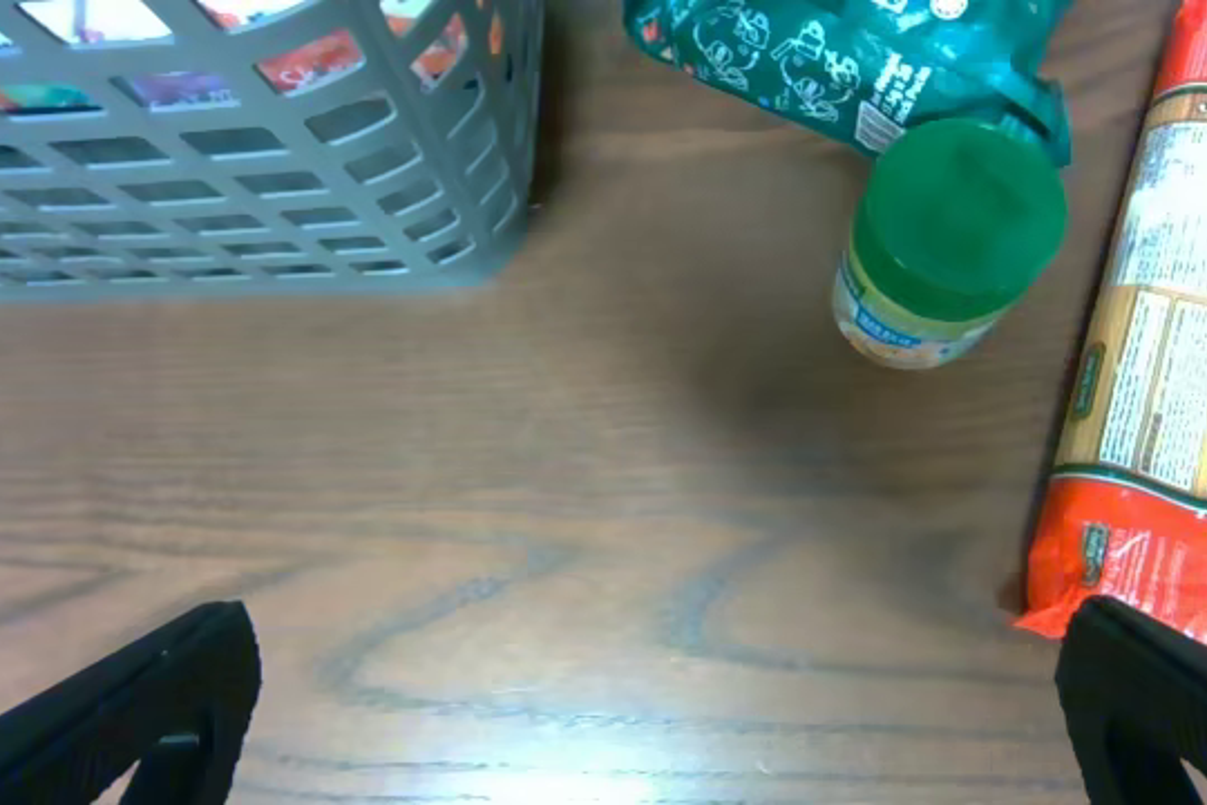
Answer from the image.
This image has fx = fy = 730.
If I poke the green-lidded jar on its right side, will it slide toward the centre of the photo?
yes
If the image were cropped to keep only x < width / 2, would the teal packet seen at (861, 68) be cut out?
yes
